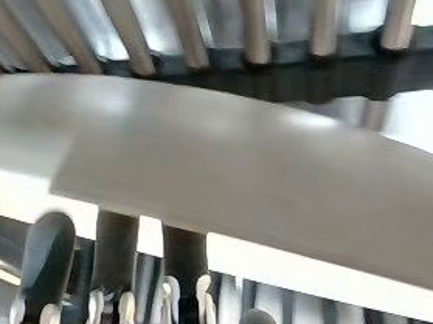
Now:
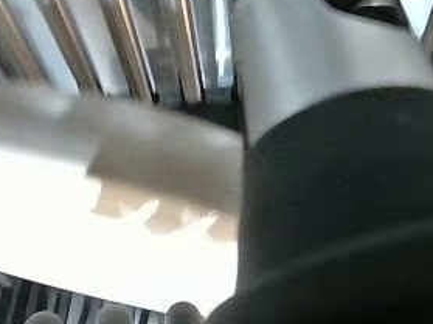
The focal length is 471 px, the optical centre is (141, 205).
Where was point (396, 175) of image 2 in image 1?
out of view
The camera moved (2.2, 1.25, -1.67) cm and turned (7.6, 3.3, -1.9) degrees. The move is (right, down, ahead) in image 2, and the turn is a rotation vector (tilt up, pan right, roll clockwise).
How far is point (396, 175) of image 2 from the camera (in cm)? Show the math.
In image 1: out of view, so can't triangulate
Depth ≈ 5.0 cm
